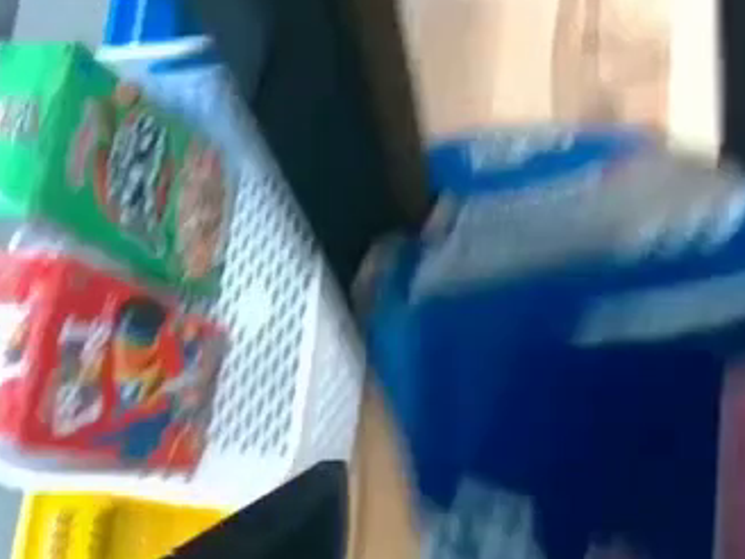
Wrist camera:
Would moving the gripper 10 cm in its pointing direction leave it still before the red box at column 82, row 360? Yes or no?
yes
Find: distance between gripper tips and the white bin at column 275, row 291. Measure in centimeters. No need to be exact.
about 30 cm
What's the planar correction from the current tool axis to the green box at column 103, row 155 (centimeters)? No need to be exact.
left 16 cm, up 3 cm
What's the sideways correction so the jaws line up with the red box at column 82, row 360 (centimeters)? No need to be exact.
left 16 cm
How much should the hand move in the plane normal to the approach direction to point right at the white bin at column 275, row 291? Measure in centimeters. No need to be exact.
left 11 cm, down 4 cm
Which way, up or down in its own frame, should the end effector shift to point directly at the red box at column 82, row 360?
down
